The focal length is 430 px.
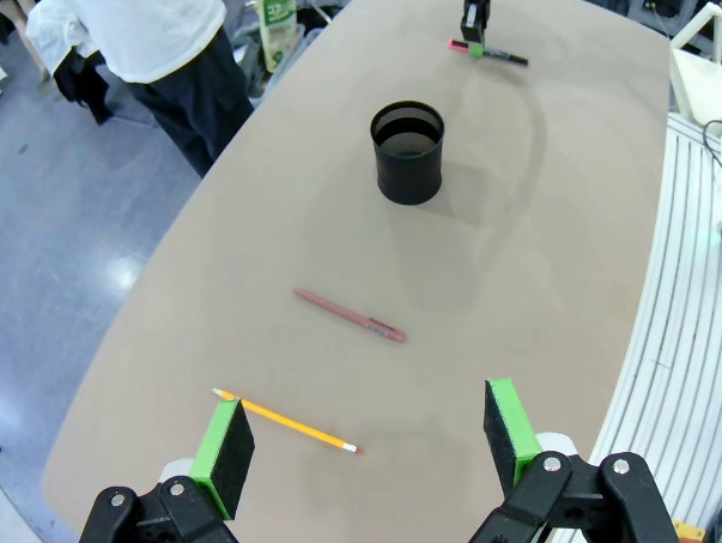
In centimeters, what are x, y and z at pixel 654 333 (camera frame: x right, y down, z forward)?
(45.2, 9.4, 56.0)

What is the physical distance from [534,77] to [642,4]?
210.2 cm

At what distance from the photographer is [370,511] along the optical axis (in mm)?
409

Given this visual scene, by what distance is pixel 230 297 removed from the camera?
1.710 feet

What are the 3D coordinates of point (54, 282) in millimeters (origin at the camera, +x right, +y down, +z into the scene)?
(-1467, 45, 1722)

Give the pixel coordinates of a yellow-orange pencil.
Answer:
(289,423)

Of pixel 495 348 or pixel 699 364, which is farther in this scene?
pixel 699 364

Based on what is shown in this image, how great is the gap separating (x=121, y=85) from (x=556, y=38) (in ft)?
8.134

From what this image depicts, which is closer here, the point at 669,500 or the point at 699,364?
the point at 669,500

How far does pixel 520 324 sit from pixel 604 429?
243mm

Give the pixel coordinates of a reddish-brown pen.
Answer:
(347, 317)

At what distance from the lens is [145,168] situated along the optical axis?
1884mm

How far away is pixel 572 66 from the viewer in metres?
0.604

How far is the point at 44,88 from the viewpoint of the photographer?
2435 millimetres

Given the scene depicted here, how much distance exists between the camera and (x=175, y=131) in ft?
4.028

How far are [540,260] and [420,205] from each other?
16.3 cm

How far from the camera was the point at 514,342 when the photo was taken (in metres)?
0.459

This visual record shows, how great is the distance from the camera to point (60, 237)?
5.966 feet

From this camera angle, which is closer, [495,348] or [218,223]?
[495,348]
